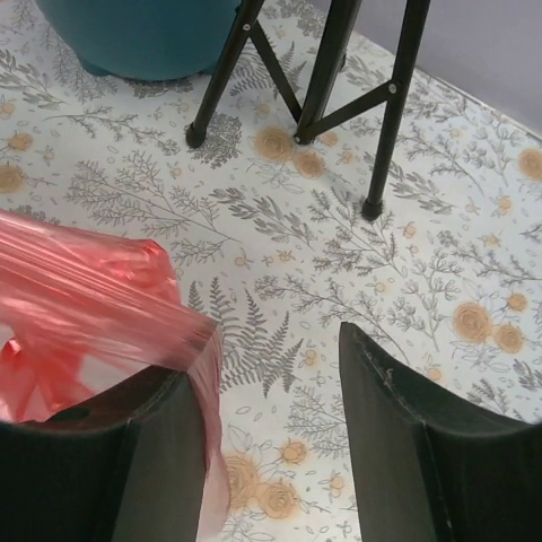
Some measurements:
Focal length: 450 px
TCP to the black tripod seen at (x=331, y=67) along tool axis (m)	0.26
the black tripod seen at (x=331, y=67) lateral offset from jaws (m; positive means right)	+0.04
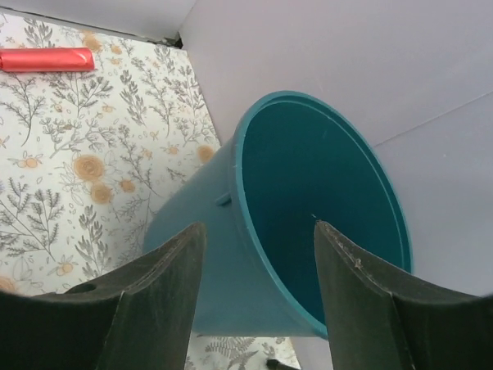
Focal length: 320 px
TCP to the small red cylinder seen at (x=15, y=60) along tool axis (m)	0.31
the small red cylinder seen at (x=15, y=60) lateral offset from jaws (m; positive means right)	-0.32
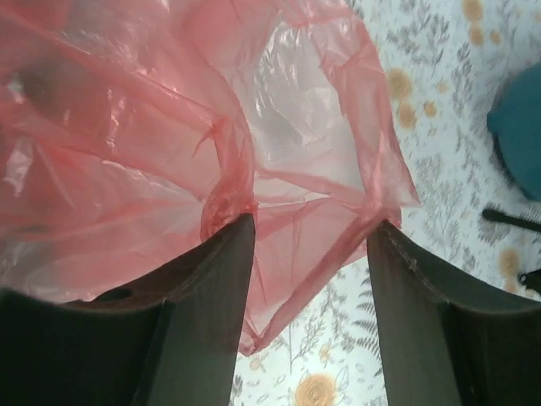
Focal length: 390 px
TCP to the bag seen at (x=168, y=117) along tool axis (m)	0.18
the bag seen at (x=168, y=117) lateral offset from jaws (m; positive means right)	-0.13
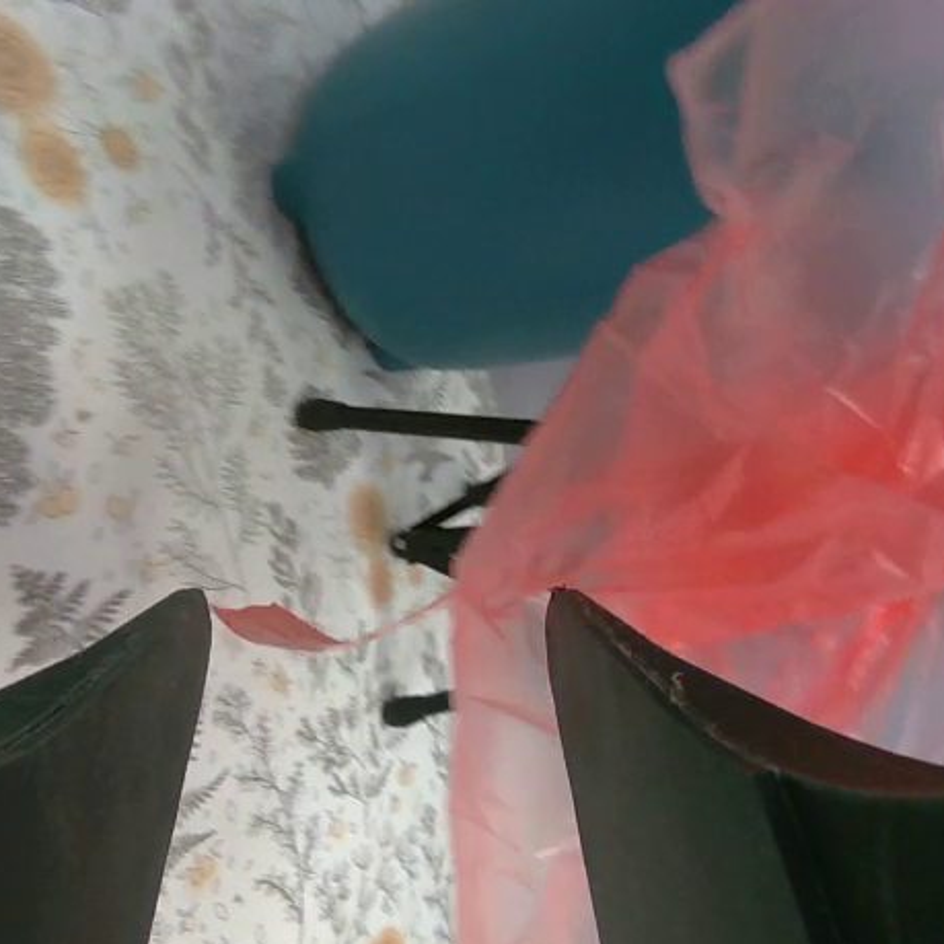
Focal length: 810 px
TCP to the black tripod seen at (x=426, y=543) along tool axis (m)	0.21
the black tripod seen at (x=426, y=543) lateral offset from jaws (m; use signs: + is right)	+0.03
